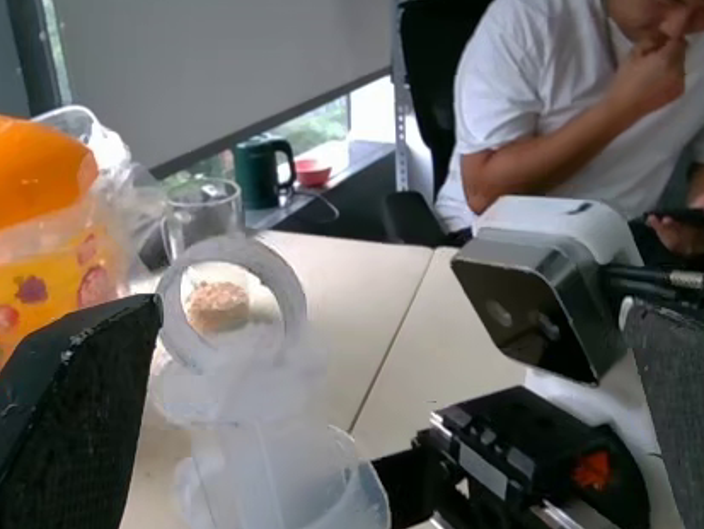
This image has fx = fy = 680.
Query: How far is the person at x=633, y=46 from where the picture was taken? Measure in centimetres.
Result: ~97.3 centimeters.
Query: Where along the depth axis is the spot at pixel x=689, y=154, counting from the camera? Measure in centimetres.
Result: ~112.5 centimeters.
Query: How far away does the spot at pixel x=541, y=122 sit from the point where this was shot? Measure in centimetres.
Result: ~103.1 centimeters.
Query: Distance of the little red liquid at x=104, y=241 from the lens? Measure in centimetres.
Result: I'd need a view that shows the little red liquid, and this one doesn't.
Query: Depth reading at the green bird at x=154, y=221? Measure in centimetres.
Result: No green bird in view, so I can't say.
